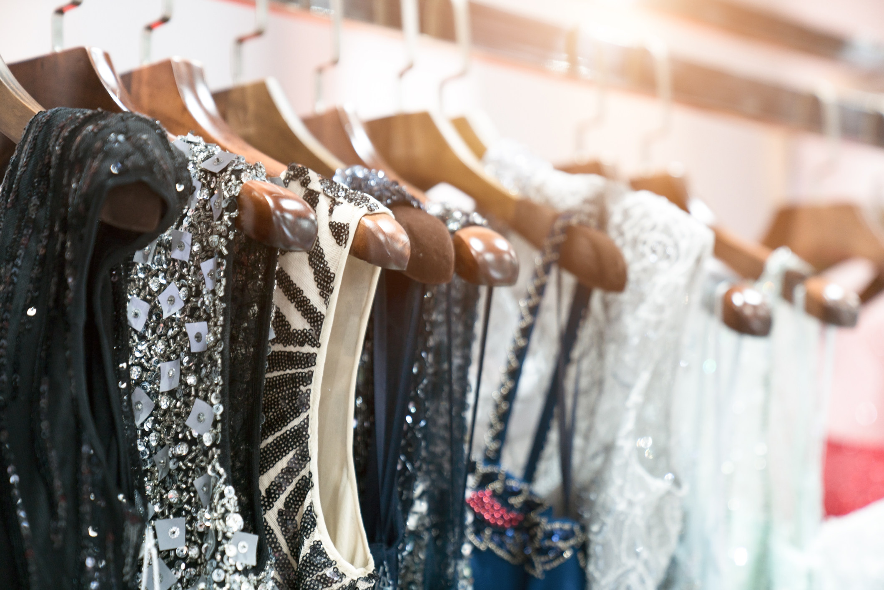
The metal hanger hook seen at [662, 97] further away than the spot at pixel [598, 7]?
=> No.
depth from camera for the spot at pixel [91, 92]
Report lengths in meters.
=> 0.514 m.
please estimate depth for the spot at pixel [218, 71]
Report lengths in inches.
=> 30.6 in.
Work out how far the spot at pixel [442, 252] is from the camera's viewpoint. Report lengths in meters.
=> 0.502 m.
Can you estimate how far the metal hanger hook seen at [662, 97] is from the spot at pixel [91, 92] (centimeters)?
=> 47.2 cm.
